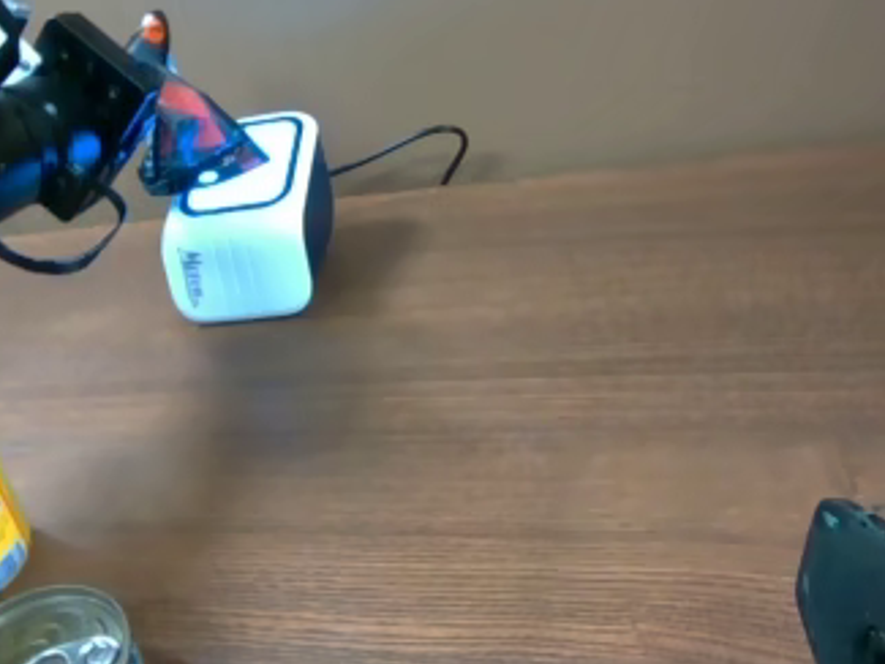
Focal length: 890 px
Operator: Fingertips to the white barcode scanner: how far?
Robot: 0.423 m
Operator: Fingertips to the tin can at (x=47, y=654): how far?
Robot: 0.252 m
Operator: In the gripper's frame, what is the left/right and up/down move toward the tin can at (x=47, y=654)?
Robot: left: 0.110 m and down: 0.184 m
